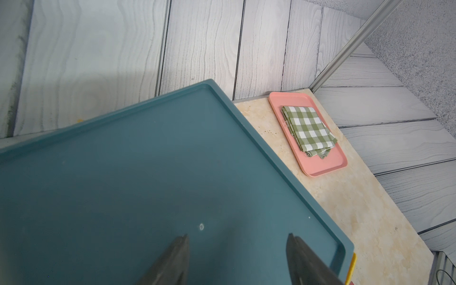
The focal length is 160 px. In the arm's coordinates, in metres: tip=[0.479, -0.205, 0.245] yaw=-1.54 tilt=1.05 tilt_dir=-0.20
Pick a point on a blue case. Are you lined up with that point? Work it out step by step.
Blue case: at (117, 183)
Going straight down, the gripper lands at: (228, 242)
Offset right in the picture ≈ -0.073 m
Offset up in the picture ≈ 0.031 m
Picture right, in the arm's axes = (cos(yaw), sin(yaw)) = (cos(-1.54), sin(-1.54)) = (0.031, -1.000)
Picture up, in the arm's axes = (-sin(yaw), cos(yaw)) = (1.000, 0.031)
Move = offset right × picture right + offset up × picture up = -0.073 × (0.031, -1.000) + 0.031 × (1.000, 0.031) = (0.029, 0.074) m
New position = tip + move = (0.479, -0.205) + (0.029, 0.074) = (0.508, -0.131) m
Distance to move = √(0.029² + 0.074²) = 0.079 m
Lined up (within 0.02 m)? 0.079 ≥ 0.02, so no
